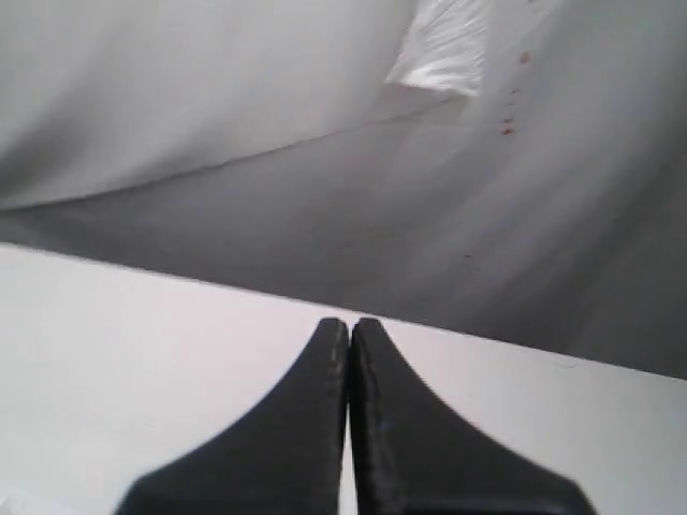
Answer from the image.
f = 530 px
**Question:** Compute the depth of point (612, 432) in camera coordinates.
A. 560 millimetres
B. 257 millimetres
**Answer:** A

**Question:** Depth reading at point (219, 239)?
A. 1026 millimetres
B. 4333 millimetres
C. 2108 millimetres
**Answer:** A

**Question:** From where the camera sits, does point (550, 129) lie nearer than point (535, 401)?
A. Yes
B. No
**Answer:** B

